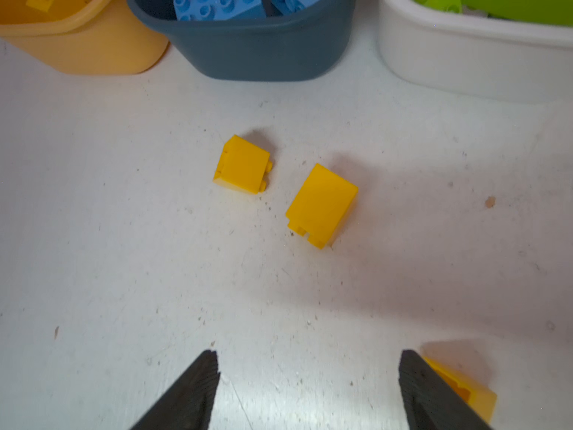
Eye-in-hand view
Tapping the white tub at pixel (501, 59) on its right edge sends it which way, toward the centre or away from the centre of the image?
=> toward the centre
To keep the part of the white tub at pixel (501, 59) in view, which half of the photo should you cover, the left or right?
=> left
